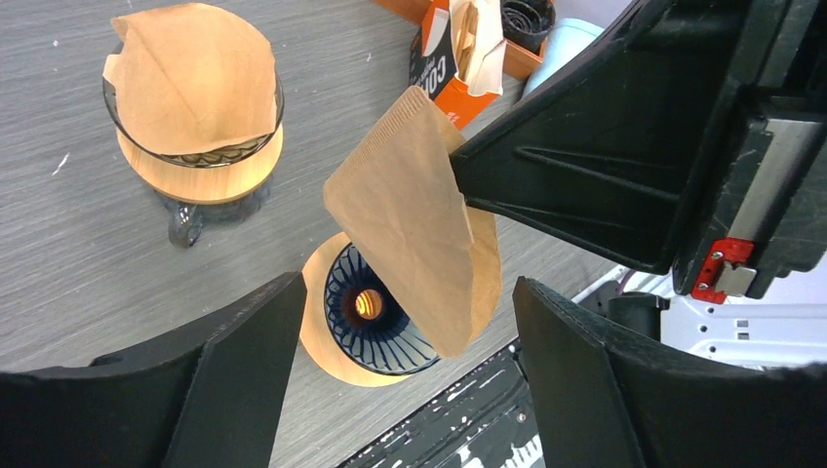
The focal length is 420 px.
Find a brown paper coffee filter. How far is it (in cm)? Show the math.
Location: (423, 239)
Edges: (367, 137), (495, 305)
Span in the image = √((495 - 367)² + (305 - 137)²) = 211 px
Physical span ≈ 8.6 cm
Distance from the camera = focal length × physical span / span in the image = 420 × 8.6 / 211 = 17.1 cm
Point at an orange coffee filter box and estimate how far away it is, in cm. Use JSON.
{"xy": [457, 46], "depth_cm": 45.4}
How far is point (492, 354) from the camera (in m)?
0.501
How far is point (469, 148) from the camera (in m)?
0.140
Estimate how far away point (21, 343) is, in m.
0.345
